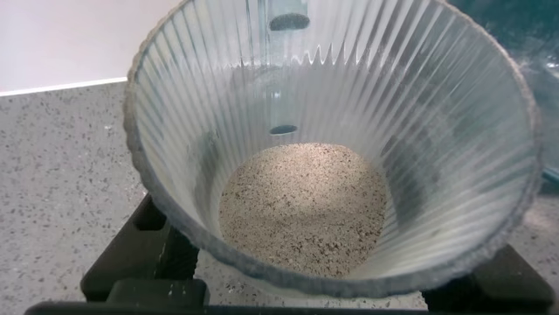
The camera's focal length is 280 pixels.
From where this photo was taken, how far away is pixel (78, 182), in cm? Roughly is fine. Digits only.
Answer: 24
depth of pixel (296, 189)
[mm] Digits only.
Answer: 231
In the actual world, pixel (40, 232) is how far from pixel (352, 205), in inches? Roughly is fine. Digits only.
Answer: 10
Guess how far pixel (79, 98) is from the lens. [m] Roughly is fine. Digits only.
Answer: 0.29
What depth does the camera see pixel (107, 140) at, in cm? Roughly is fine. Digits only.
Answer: 27
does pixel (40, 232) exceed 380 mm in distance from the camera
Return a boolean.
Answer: false
